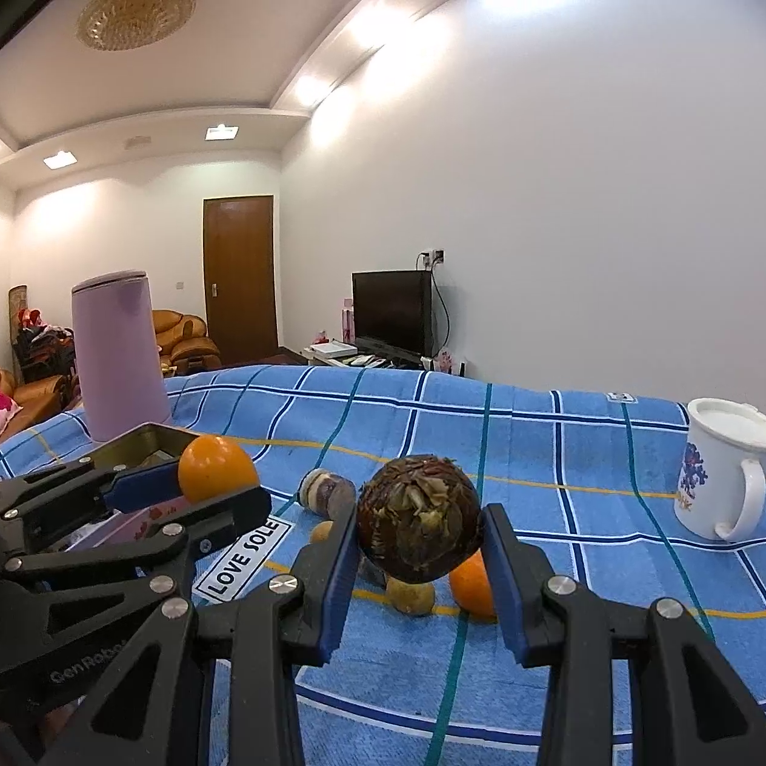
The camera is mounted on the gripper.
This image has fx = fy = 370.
width of the dark brown scaly fruit near (419, 523) in scene	0.04 metres
depth reading for the white mug near (732, 449)	0.20 metres
the dark brown scaly fruit near (419, 523) depth	0.10 metres
distance from the white mug near (732, 449) to the dark brown scaly fruit near (419, 523)	0.25 metres
